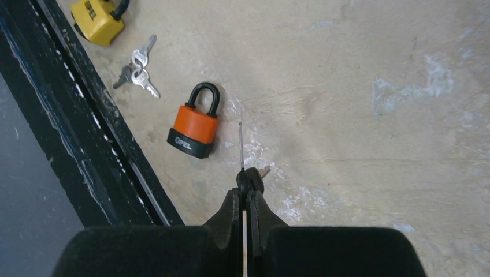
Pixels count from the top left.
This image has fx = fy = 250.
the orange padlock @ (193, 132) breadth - 0.04 metres
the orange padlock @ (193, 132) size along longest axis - 0.07 metres
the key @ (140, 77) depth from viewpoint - 0.28 metres
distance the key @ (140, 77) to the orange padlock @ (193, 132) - 0.10 metres
